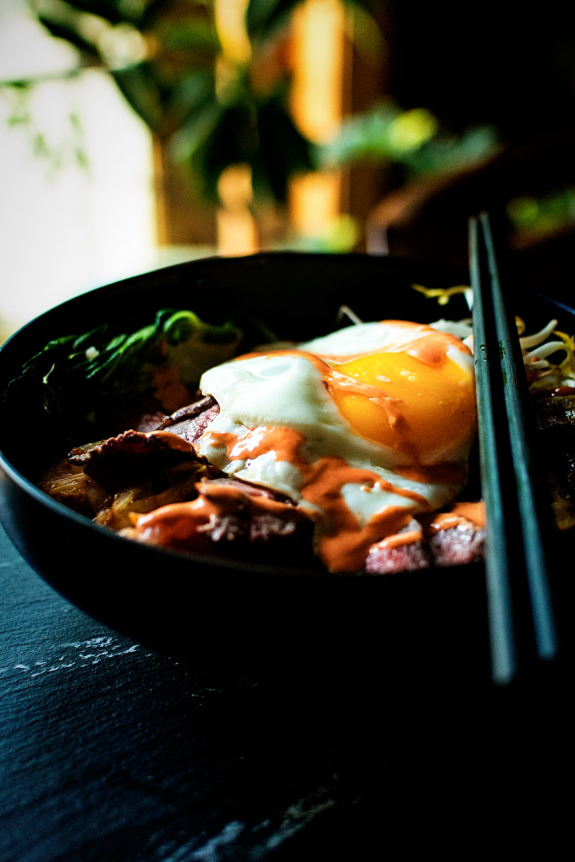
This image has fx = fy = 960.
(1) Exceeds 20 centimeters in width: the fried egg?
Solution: no
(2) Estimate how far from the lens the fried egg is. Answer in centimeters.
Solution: around 36.6 centimeters
